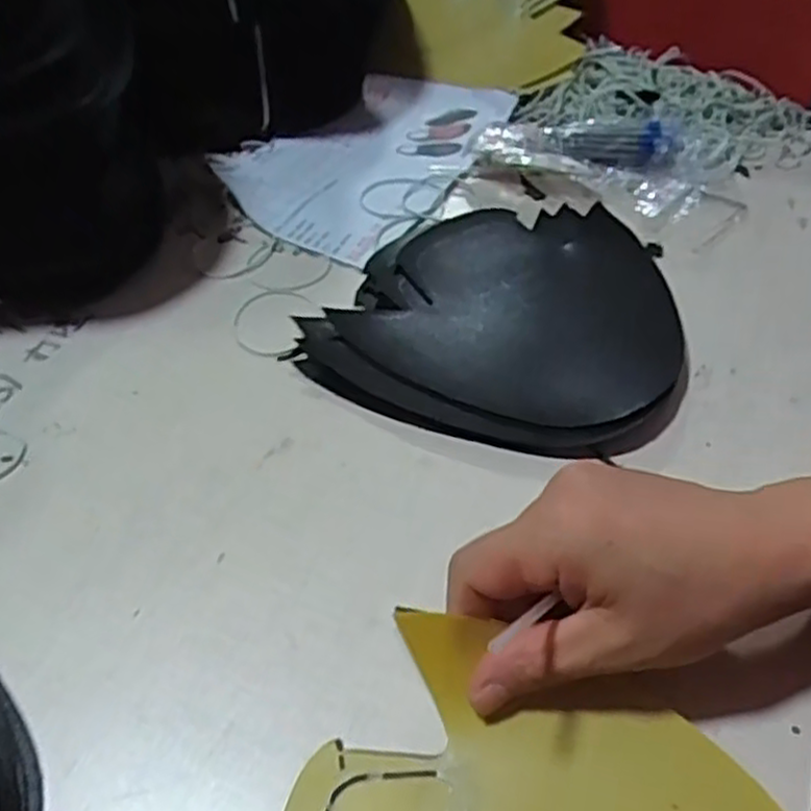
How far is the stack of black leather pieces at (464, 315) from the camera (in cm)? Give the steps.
Edge pixels: (291, 356), (685, 356)
Real span ≈ 22.5 cm
Span in the image = 685 - 291 = 394 px
Focal length ≈ 790 px
Distance from the camera = focal length × real span / span in the image = 790 × 22.5 / 394 = 45.1 cm
